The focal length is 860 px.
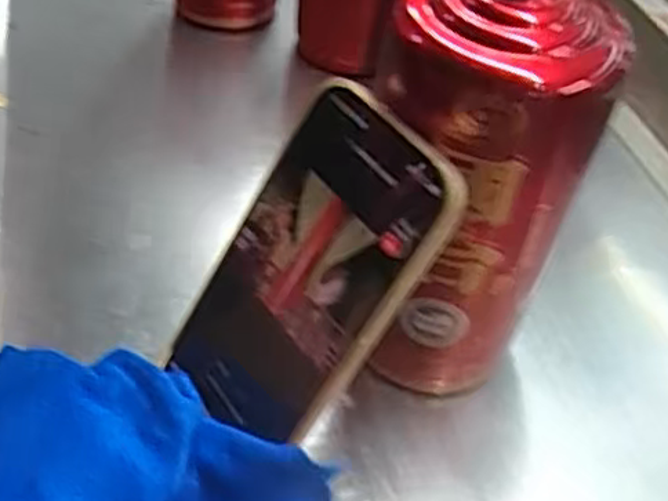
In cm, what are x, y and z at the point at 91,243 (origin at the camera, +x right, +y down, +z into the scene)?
(-12.5, -0.4, 43.9)

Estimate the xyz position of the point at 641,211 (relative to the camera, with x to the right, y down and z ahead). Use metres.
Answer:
(0.165, -0.021, 0.468)

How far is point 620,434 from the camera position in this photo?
381 millimetres

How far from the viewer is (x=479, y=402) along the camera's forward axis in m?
0.386

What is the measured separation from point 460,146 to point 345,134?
4.1 cm

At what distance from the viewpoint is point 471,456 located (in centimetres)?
36.7

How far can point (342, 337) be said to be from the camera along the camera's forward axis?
0.302 meters

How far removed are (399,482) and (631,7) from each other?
341 millimetres

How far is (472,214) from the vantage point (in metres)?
0.300

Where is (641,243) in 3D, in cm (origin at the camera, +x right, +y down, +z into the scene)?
(16.1, -0.4, 45.5)

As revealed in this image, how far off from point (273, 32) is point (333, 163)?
11.79 inches

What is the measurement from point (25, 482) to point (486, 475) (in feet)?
0.603

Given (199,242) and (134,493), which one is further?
(199,242)

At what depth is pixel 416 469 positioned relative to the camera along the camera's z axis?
1.181ft

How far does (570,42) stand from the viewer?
27.8 cm

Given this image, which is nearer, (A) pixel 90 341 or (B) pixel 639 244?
(A) pixel 90 341

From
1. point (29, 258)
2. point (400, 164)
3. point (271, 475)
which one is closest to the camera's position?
point (400, 164)

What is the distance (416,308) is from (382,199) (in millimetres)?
69

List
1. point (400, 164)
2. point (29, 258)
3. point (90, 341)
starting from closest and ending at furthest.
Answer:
1. point (400, 164)
2. point (90, 341)
3. point (29, 258)

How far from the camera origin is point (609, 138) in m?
0.486

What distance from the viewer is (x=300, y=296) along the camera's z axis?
313mm

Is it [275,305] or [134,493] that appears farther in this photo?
[275,305]

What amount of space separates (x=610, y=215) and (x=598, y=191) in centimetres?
1.6
